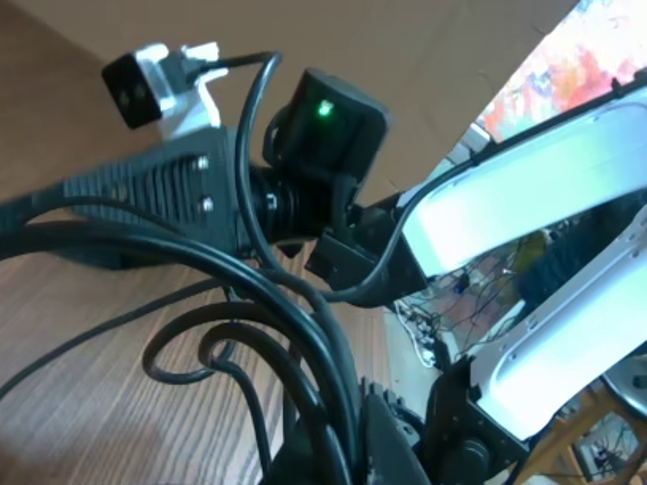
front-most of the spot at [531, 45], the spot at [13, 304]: the spot at [13, 304]
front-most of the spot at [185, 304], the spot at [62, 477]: the spot at [62, 477]
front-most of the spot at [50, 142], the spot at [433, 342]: the spot at [50, 142]
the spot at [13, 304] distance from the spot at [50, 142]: 24 centimeters
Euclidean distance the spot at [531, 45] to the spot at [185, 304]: 64 centimeters
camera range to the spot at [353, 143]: 34 centimeters
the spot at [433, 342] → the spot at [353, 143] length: 237 centimeters
